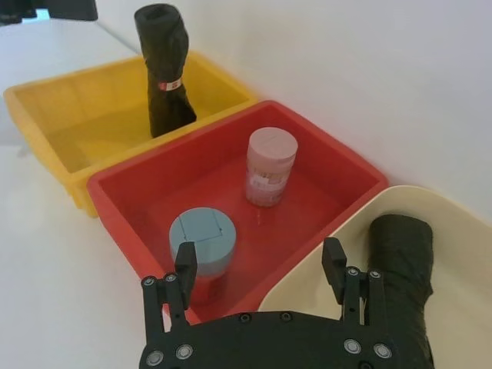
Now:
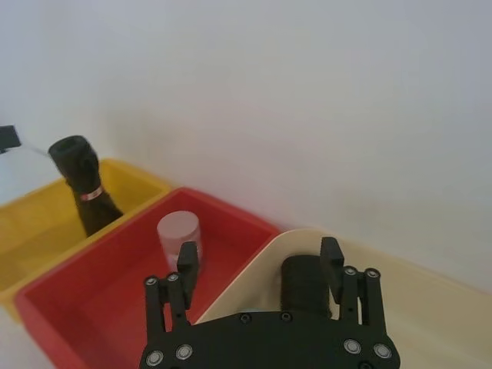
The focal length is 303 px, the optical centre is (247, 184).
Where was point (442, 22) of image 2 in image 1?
out of view
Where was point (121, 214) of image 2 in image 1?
[195, 117]
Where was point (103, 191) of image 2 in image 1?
[181, 85]
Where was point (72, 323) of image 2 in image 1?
[136, 223]
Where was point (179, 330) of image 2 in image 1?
on the gripper
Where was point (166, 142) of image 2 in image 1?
[266, 40]
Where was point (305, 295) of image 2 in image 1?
[407, 262]
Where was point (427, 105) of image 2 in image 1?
out of view
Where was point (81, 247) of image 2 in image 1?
[158, 144]
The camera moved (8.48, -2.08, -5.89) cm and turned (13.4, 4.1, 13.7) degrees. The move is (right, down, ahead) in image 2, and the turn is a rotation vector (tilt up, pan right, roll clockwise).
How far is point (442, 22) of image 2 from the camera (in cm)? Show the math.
Same point in image 1: out of view, so can't triangulate
Depth by eye ≈ 20.1 cm
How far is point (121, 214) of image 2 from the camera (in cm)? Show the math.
Same point in image 1: (195, 117)
Lens distortion: small
Without the rotation = (195, 117) rotated by (-13.4, -4.1, -13.7) degrees = (168, 204)
Disparity in x = 168 - 121 = 47 px
Pixels from centre = 168 - 247 = -79 px
Depth = (focal length × move right - pixels from centre × move ahead) / disparity = (303 × 8.48 - (-79) × (-5.89)) / 47 = (2569.44 - 465.31) / 47 = 2104.13 / 47 = 44.8 cm
